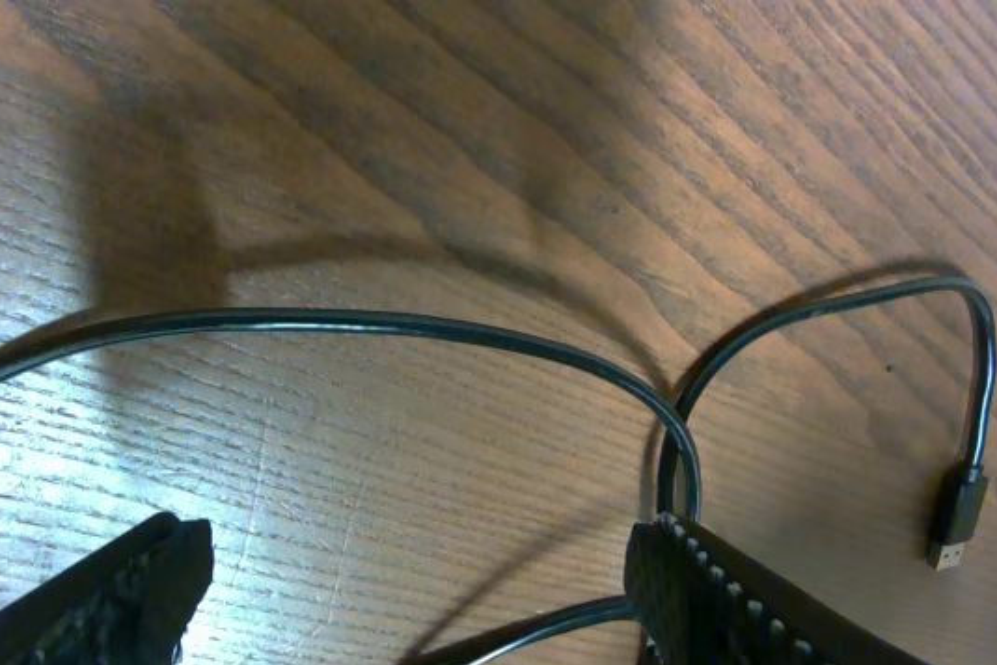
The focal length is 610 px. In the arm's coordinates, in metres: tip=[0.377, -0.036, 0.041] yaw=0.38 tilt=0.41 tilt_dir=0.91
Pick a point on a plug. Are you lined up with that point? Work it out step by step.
Plug: pixel (966, 483)
Where the gripper would land: (341, 430)
Error right in the image ~ 0.234 m
Error up in the image ~ -0.050 m
Image right, in the arm's axes = (cos(yaw), sin(yaw)) = (cos(0.38), sin(0.38)) = (0.929, 0.371)
Image up, in the arm's axes = (-sin(yaw), cos(yaw)) = (-0.371, 0.929)
Move = error right * image right + error up * image up = 0.234 * (0.929, 0.371) + (-0.050) * (-0.371, 0.929) = (0.236, 0.040) m
Goal = tip + move = (0.377, -0.036) + (0.236, 0.040) = (0.613, 0.004) m
Length of the move = sqrt(0.236**2 + 0.040**2) = 0.239 m
Lined up (within 0.02 m)? 0.239 >= 0.02, so no
